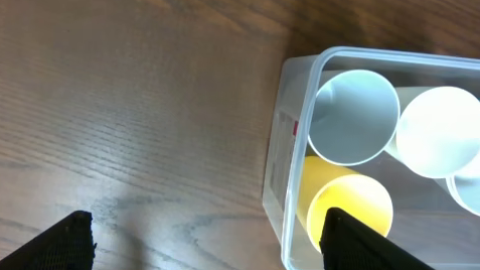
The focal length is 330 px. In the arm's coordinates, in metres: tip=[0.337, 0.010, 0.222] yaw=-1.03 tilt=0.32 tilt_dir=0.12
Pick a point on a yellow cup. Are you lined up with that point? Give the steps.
Yellow cup: at (335, 186)
Spot straight below the gripper: (168, 104)
Gap right in the image ≈ 0.137 m
Gap up in the image ≈ -0.059 m
Image right, in the arm's axes = (cos(yaw), sin(yaw)) = (cos(-1.03), sin(-1.03)) = (0.515, -0.857)
Image up, in the arm's axes = (-sin(yaw), cos(yaw)) = (0.857, 0.515)
Move = gap right × image right + gap up × image up = 0.137 × (0.515, -0.857) + (-0.059) × (0.857, 0.515) = (0.020, -0.148) m
Goal = tip + move = (0.337, 0.010) + (0.020, -0.148) = (0.357, -0.138) m
Distance to move = √(0.020² + (-0.148)²) = 0.149 m
Lined up (within 0.02 m)? 0.149 ≥ 0.02, so no
